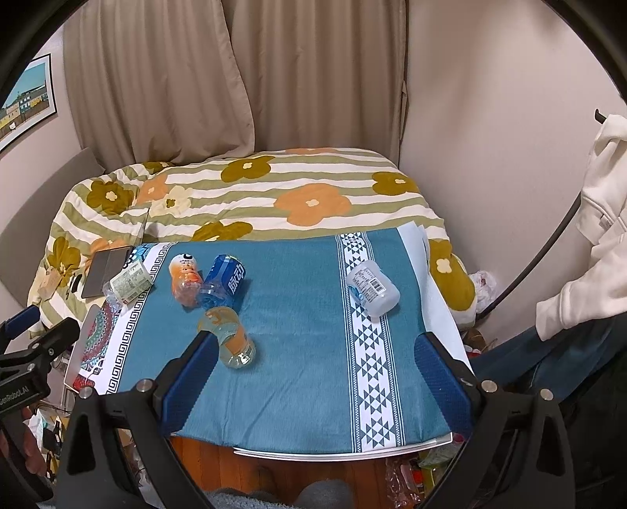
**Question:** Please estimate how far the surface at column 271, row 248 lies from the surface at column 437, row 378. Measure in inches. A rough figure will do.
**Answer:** 17 inches

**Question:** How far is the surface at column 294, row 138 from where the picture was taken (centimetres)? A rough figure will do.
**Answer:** 138 centimetres

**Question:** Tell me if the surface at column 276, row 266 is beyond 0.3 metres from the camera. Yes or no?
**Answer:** yes

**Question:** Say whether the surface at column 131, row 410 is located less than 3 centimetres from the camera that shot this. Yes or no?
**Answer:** no

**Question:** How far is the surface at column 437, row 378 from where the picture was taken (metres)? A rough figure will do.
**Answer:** 0.08 metres

